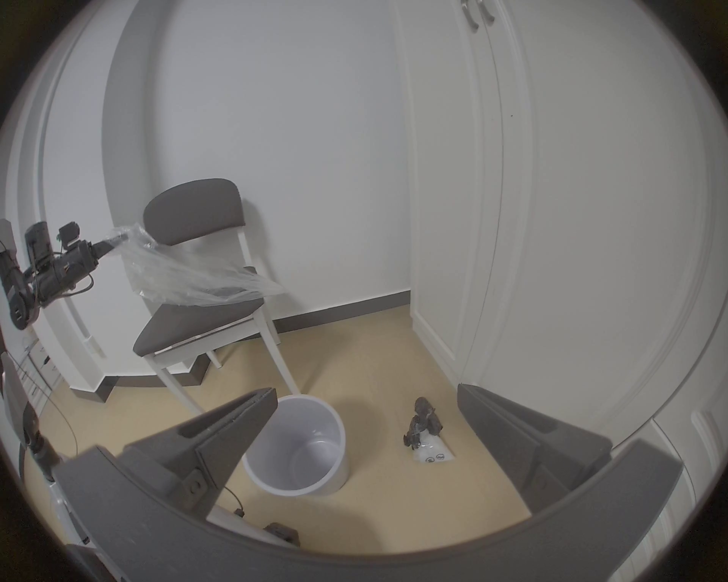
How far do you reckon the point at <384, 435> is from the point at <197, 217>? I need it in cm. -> Measured in 3D, the distance from the point at <384, 435> to the point at <197, 217> is 97.1 centimetres.
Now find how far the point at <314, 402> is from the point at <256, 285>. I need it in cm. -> In the real scene, the point at <256, 285> and the point at <314, 402> are separated by 35.1 centimetres, point to point.
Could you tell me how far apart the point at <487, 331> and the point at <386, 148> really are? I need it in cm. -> Taking depth into account, the point at <487, 331> and the point at <386, 148> are 80.4 centimetres apart.
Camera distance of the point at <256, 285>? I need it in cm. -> The distance from the camera to the point at <256, 285> is 51.5 centimetres.
